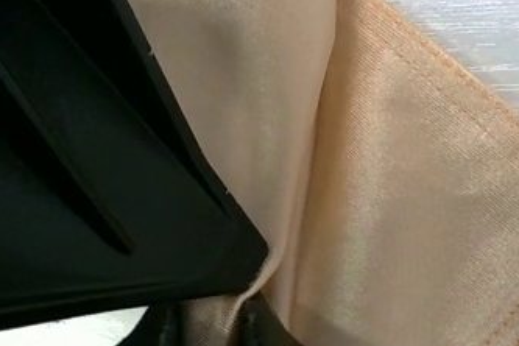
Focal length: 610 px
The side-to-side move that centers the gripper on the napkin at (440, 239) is 49 millimetres right.
